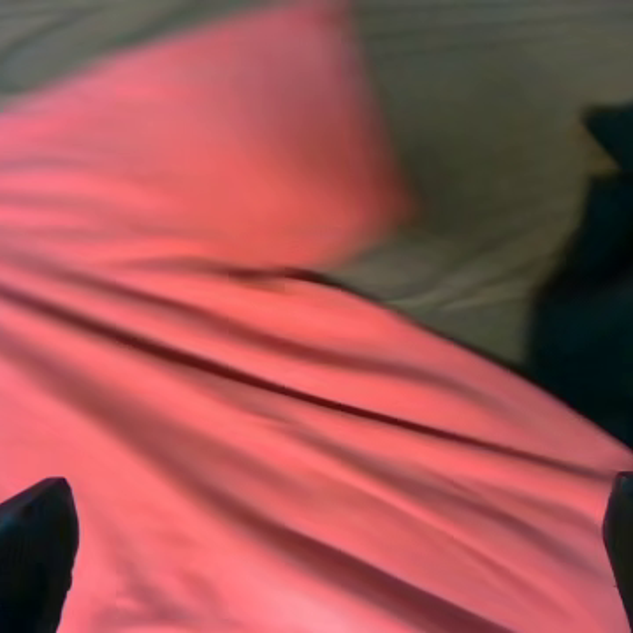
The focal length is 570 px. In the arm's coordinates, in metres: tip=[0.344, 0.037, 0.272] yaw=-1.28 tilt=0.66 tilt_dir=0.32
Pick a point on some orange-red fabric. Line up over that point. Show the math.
Orange-red fabric: pixel (65, 326)
Spot straight below the gripper: (345, 468)
Offset right in the image ≈ -0.192 m
Offset up in the image ≈ 0.092 m
Image right, in the arm's axes = (cos(yaw), sin(yaw)) = (cos(-1.28), sin(-1.28)) = (0.287, -0.958)
Image up, in the arm's axes = (-sin(yaw), cos(yaw)) = (0.958, 0.287)
Move = offset right · image right + offset up · image up = -0.192 · (0.287, -0.958) + 0.092 · (0.958, 0.287) = (0.033, 0.210) m
Goal = tip + move = (0.344, 0.037) + (0.033, 0.210) = (0.377, 0.247) m
Length of the move = √(0.033² + 0.210²) = 0.213 m
Lined up before the move (within 0.02 m)? 0.213 ≥ 0.02, so no
